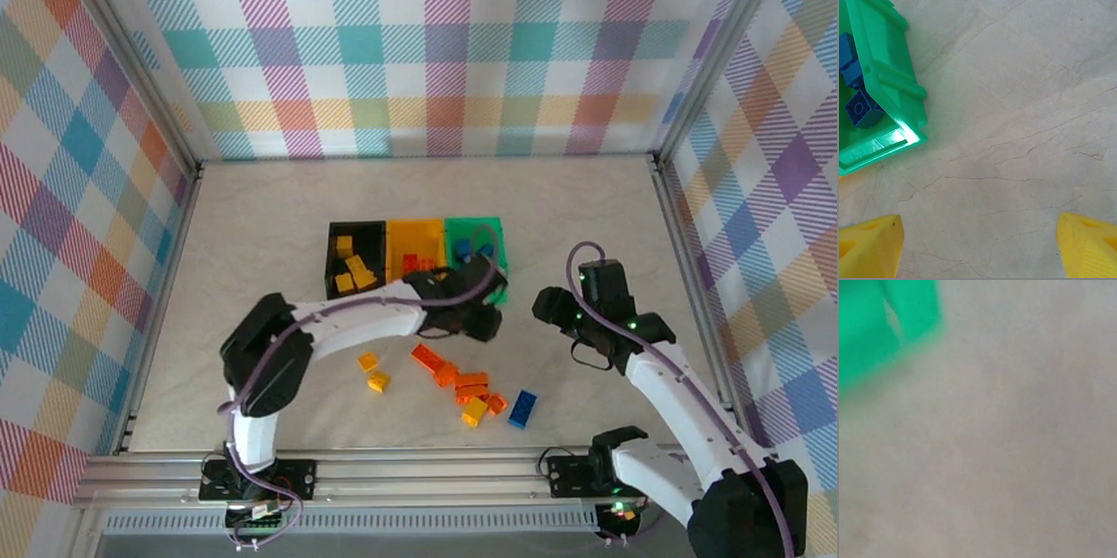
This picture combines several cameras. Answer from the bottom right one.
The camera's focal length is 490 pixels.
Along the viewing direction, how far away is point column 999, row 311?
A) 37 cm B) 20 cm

B

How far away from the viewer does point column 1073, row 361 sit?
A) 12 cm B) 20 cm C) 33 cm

B

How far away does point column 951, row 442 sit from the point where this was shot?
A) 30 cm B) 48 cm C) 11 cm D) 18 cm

D

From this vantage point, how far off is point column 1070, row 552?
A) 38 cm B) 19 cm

B

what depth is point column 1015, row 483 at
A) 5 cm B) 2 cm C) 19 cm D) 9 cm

C

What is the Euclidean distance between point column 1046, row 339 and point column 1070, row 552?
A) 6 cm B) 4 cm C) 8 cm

C

